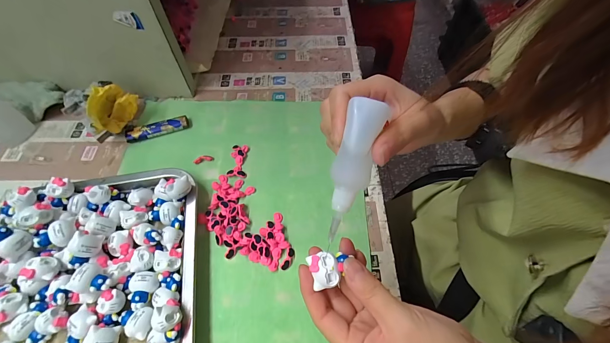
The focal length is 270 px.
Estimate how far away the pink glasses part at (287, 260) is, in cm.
28.4
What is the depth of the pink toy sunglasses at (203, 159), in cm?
35.0
